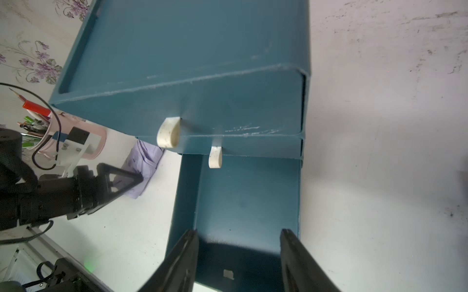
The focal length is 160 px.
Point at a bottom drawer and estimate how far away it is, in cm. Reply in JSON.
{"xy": [238, 202], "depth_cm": 27.4}
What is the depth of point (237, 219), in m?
0.27
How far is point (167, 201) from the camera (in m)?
0.33
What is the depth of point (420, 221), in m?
0.19
